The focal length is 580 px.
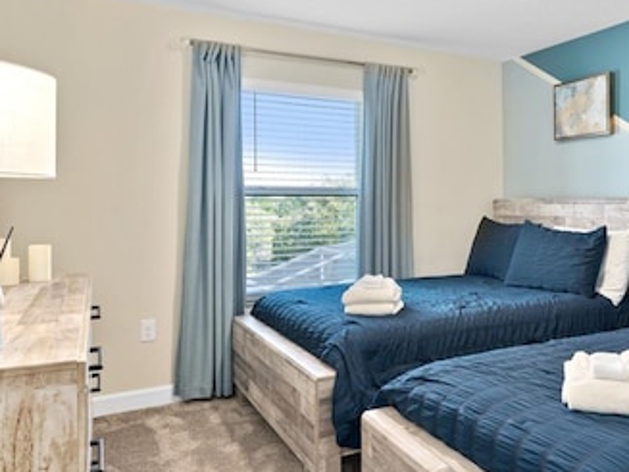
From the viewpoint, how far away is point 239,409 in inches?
138

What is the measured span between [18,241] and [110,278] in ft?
1.58

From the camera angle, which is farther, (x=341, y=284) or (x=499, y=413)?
(x=341, y=284)

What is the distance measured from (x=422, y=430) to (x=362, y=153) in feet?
8.21

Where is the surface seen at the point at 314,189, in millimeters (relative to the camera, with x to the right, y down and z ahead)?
(23, -317, 4004)

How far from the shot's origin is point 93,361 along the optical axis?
2.59m

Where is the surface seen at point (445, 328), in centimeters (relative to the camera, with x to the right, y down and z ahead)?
(61, 43, 264)

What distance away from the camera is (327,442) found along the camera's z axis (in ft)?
8.00

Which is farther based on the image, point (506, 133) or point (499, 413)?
point (506, 133)

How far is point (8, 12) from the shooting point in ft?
11.1

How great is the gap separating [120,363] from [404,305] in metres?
1.72

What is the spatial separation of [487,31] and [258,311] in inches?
92.1

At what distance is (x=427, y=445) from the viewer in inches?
67.4

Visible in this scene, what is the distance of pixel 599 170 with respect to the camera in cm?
358

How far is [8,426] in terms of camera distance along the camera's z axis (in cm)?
131

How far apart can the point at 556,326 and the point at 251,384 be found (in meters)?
1.68

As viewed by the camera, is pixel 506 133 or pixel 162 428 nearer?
pixel 162 428

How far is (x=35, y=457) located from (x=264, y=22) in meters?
3.06

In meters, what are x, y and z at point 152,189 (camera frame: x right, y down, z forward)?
(-0.91, -0.28, 3.66)

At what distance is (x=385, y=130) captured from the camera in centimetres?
402

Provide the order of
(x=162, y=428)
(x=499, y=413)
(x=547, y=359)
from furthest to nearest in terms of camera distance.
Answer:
1. (x=162, y=428)
2. (x=547, y=359)
3. (x=499, y=413)

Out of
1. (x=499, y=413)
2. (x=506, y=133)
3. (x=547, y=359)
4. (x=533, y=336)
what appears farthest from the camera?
(x=506, y=133)

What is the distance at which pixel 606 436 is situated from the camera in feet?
4.30
